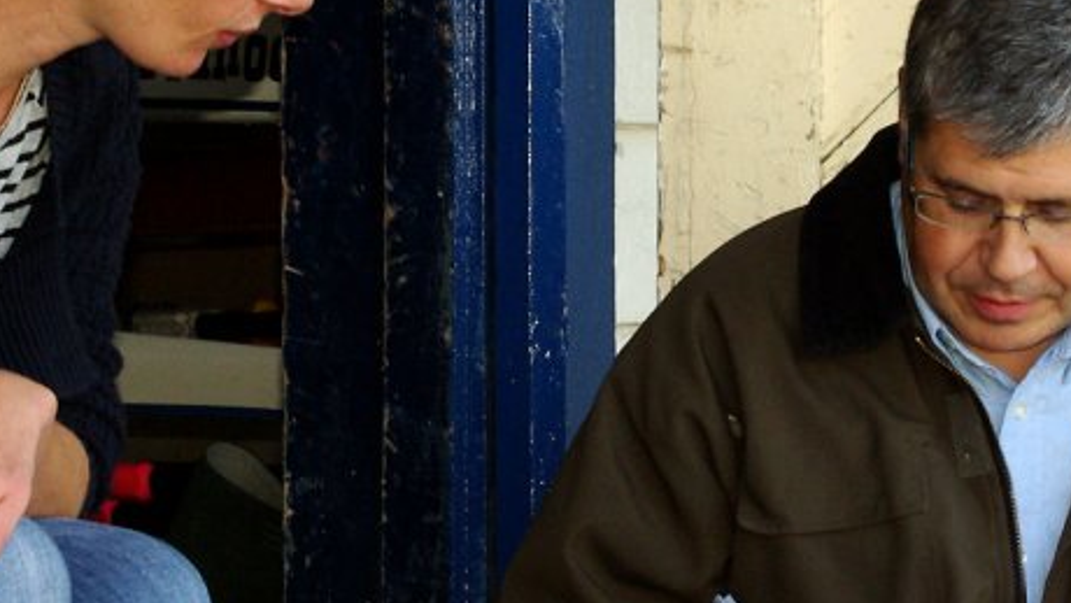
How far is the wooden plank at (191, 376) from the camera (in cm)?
499.2
